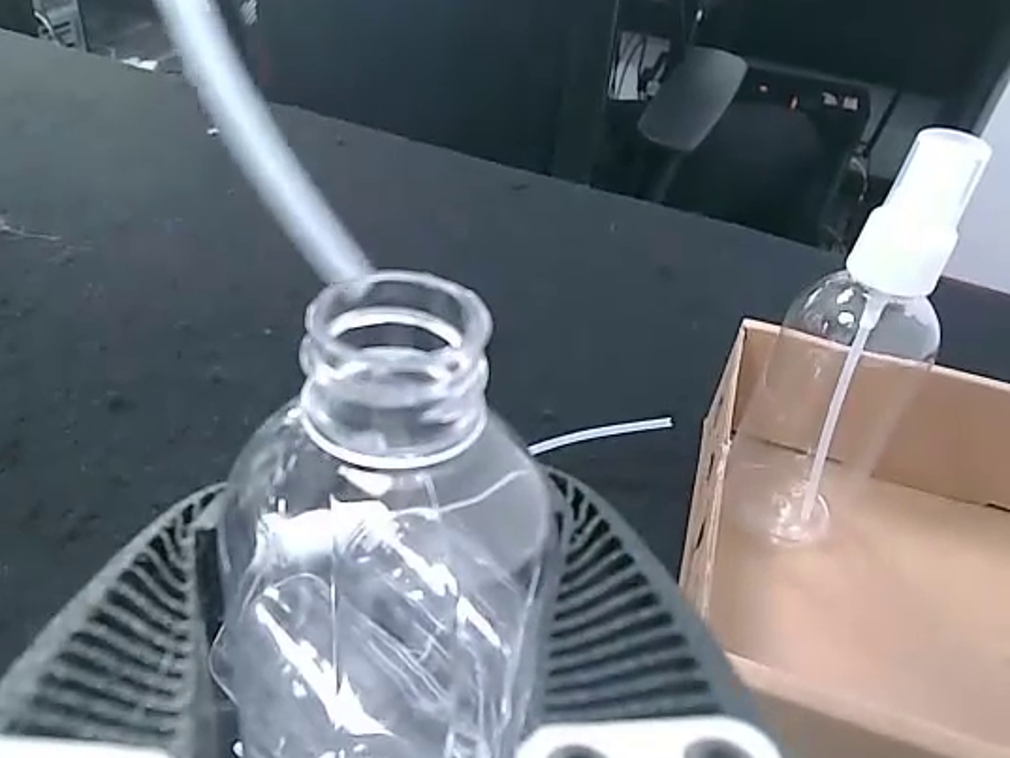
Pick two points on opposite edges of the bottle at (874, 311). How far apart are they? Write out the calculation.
Real span ≈ 14.9 cm
Edges: (752, 529), (972, 137)
Span in the image = √((972 - 752)² + (529 - 137)²) = 450 px
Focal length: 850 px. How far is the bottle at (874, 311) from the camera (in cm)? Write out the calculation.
Depth = focal length × real span / span in the image = 850 × 14.9 / 450 = 28.1 cm
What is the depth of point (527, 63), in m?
0.795
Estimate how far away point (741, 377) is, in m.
0.336
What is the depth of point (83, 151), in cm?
50.3
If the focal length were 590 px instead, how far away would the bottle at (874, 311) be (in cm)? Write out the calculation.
Depth = focal length × real span / span in the image = 590 × 14.9 / 450 = 19.5 cm
